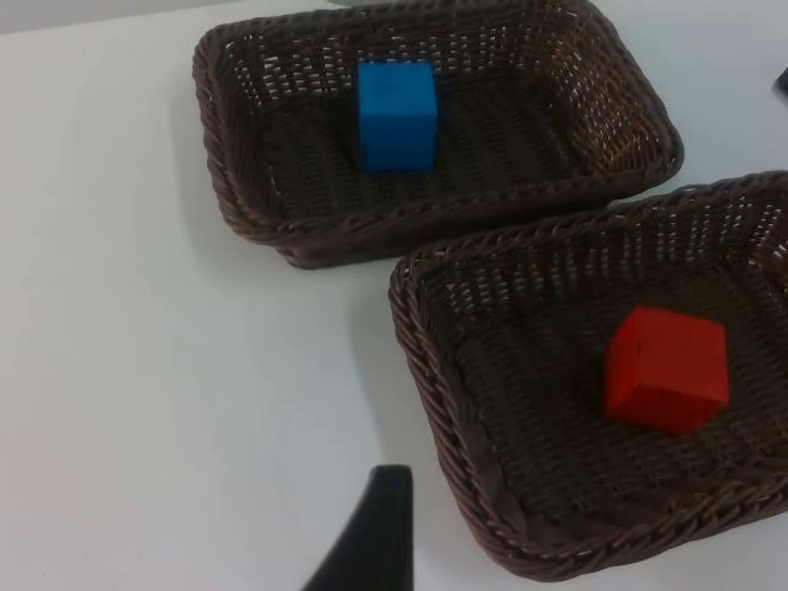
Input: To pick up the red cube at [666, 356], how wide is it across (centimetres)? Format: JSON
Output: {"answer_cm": 6.7}
